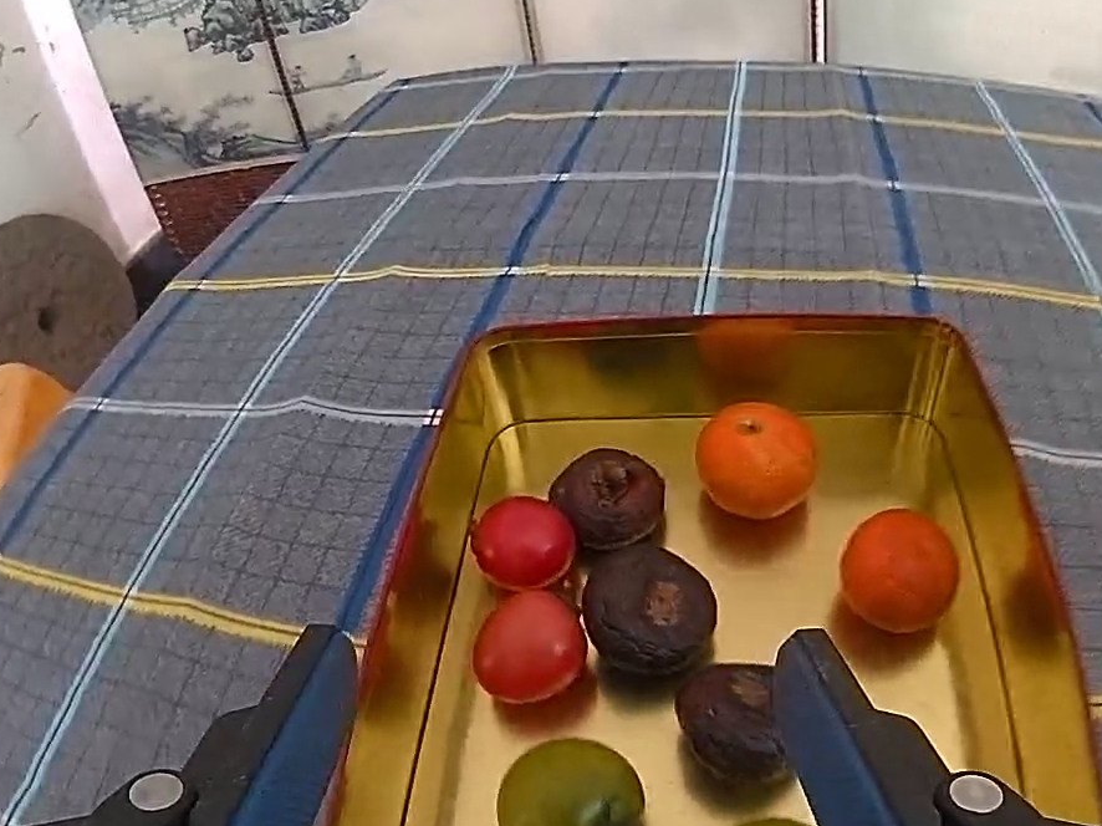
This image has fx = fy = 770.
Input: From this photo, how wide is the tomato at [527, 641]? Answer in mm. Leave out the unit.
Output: 34
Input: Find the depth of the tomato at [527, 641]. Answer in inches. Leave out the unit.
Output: 8.1
